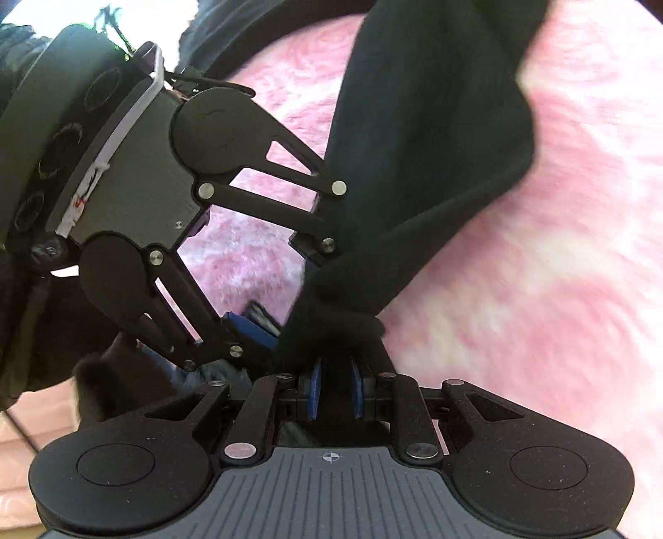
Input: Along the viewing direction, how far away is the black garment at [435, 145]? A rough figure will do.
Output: about 22 cm
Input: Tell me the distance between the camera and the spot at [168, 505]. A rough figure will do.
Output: about 4 cm
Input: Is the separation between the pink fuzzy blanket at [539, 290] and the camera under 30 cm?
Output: yes
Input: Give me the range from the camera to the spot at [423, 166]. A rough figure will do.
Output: about 22 cm
